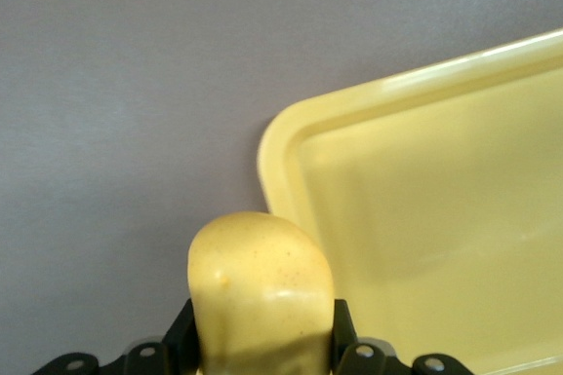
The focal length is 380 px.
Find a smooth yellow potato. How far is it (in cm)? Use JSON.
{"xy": [261, 282], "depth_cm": 11.9}
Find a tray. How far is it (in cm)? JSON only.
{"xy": [442, 182], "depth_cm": 26.4}
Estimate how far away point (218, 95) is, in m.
0.249
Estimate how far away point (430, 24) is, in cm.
23.9
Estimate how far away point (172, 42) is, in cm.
24.1
